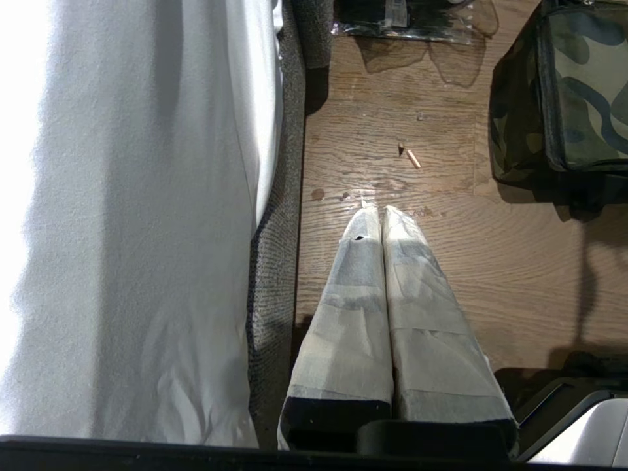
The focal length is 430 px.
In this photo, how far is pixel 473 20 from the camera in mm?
669

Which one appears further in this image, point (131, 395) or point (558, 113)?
point (558, 113)

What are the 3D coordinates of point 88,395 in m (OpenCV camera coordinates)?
(-0.059, 0.042, 0.114)

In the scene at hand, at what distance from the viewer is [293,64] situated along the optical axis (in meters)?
0.429

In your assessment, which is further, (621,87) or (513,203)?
(513,203)

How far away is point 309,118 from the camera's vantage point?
2.218 feet

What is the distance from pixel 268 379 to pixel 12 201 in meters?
0.292

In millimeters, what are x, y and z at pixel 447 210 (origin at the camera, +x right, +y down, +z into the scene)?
(206, -38, 643)

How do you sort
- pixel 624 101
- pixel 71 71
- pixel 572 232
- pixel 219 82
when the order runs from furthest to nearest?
pixel 572 232 → pixel 624 101 → pixel 219 82 → pixel 71 71

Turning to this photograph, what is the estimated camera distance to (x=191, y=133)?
18.0 cm

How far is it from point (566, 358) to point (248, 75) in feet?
2.020

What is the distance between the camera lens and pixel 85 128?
0.114m

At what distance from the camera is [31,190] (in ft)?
0.335

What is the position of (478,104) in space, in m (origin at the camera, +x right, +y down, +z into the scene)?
(0.261, -0.207, 0.657)

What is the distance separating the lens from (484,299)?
0.625 metres

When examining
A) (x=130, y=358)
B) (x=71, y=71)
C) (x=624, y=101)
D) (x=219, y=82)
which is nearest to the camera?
(x=71, y=71)

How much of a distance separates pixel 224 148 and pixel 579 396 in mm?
391

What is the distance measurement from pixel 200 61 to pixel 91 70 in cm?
7.5

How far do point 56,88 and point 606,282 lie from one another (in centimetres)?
72.3

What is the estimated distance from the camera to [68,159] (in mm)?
110

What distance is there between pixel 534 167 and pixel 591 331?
27.6 cm

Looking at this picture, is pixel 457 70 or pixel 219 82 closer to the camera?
pixel 219 82

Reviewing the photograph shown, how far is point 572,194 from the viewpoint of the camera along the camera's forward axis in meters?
0.591
